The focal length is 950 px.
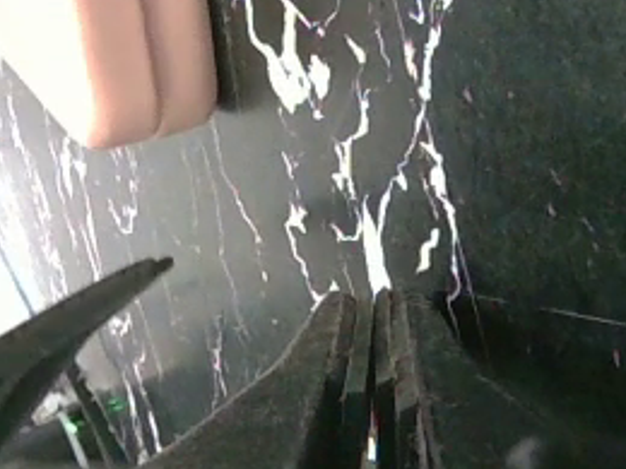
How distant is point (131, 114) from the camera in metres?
0.192

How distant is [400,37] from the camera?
130 millimetres

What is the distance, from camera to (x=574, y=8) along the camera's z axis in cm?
9.7

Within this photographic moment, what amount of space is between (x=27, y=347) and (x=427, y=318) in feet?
0.356

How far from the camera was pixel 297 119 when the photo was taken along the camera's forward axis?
0.563 ft

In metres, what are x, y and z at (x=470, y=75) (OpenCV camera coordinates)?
(0.020, -0.020, 0.118)

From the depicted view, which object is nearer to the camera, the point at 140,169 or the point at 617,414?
the point at 617,414

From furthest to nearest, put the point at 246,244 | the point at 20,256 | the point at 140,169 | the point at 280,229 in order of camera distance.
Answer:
1. the point at 20,256
2. the point at 140,169
3. the point at 246,244
4. the point at 280,229

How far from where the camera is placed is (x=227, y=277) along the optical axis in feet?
0.800

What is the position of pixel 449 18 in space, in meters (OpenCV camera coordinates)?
(0.017, -0.028, 0.118)

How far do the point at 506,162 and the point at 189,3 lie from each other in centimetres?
9.3

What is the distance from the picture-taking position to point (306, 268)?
19.2 cm

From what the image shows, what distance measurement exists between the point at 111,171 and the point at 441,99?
217 mm

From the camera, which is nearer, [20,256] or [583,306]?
[583,306]

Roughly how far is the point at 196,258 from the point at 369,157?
0.122 m

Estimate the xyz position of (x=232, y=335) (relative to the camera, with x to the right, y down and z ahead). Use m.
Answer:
(-0.021, 0.027, 0.257)

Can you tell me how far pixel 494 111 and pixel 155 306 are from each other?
0.767ft

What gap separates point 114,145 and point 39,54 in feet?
0.109

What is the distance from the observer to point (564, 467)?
0.118ft

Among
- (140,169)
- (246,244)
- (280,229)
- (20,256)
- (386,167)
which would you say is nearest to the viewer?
(386,167)

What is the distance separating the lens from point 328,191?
0.558ft

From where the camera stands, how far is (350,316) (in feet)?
0.457
